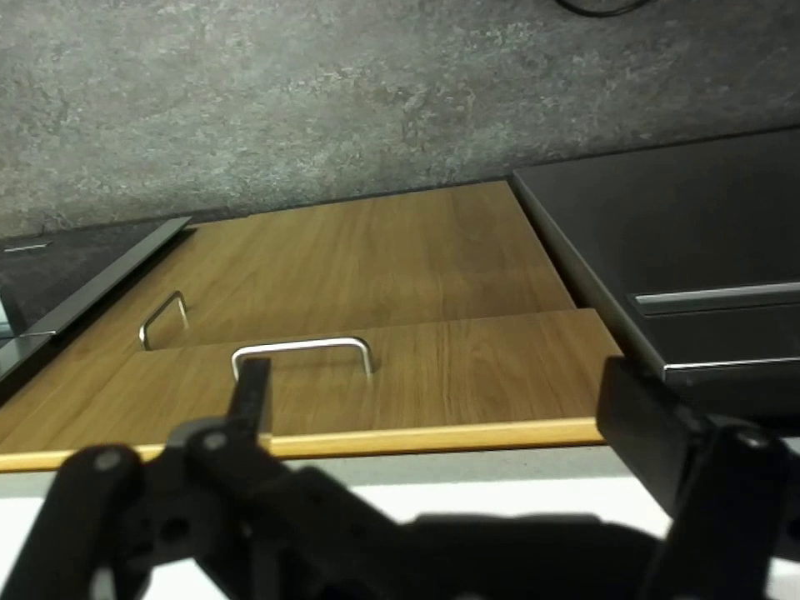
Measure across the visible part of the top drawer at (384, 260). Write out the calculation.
Physical size ≈ 53.9 cm
Edges: (136, 286), (540, 244)
Size in the image = √((540 - 136)² + (286 - 244)²) = 406 px
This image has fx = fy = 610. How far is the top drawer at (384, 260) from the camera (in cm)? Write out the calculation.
Depth = focal length · physical size / size in the image = 610 · 53.9 / 406 = 81.0 cm
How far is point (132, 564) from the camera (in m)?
0.112
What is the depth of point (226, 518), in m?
0.109
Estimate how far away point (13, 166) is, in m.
1.260
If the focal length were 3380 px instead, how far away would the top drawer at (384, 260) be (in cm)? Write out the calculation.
Depth = focal length · physical size / size in the image = 3380 · 53.9 / 406 = 448.7 cm
